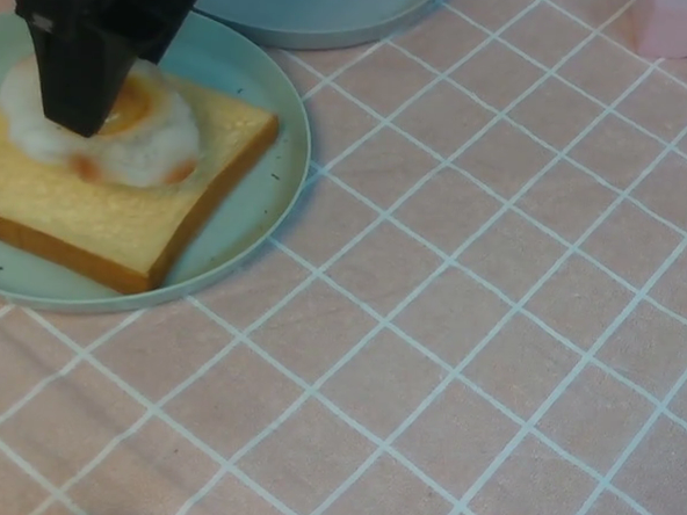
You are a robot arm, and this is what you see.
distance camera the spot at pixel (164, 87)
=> 499 millimeters
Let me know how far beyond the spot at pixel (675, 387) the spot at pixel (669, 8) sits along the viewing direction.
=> 113 millimeters
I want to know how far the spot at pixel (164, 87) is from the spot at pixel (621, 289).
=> 249 millimeters
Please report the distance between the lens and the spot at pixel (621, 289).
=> 540 millimeters
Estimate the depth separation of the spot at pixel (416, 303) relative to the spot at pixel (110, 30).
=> 94 millimeters
